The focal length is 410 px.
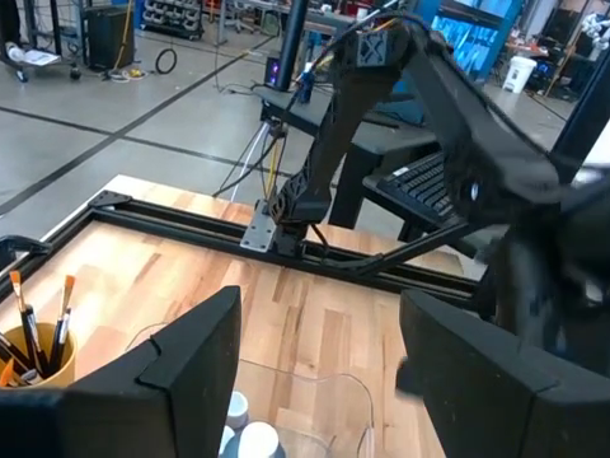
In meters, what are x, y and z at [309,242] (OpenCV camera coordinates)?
(0.007, 0.025, 0.776)

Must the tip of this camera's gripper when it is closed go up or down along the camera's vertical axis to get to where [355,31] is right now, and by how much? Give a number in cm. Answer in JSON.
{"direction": "up", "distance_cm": 24.2}

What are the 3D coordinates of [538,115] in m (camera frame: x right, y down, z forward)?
(2.679, -1.310, 4.858)

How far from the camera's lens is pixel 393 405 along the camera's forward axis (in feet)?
1.780

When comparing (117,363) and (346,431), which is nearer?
(117,363)

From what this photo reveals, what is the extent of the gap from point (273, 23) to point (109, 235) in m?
6.270

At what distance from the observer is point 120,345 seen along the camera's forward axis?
528 mm

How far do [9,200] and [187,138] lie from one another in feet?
4.545

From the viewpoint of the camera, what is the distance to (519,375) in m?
0.064

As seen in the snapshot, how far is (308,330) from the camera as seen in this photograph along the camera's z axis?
0.625 metres

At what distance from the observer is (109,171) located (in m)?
2.547

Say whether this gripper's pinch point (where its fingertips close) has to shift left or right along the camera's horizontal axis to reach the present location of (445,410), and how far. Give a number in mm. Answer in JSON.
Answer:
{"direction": "right", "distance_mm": 24}

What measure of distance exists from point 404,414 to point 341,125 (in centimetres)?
38.7

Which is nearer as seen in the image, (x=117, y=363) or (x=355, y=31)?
(x=117, y=363)

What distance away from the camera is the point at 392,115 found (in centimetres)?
115.9

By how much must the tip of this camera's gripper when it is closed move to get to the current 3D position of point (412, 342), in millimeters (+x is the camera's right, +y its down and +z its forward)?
(21, 7, -10)

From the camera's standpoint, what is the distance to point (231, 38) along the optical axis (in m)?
6.004

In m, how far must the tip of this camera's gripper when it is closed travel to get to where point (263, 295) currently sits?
0.568

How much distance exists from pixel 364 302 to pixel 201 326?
64.7 centimetres

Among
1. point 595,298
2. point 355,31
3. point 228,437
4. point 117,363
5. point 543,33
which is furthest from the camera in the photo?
point 543,33

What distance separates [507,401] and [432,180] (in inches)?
37.32

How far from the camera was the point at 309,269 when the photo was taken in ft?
2.424

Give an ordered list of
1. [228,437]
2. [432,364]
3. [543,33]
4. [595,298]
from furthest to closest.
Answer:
[543,33] > [228,437] > [595,298] > [432,364]

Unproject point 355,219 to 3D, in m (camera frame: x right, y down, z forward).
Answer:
(0.127, -0.024, 1.071)

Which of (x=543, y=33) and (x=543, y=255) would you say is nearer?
(x=543, y=255)

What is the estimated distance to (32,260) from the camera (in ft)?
1.976

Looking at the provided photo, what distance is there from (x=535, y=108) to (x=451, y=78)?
217.34 inches
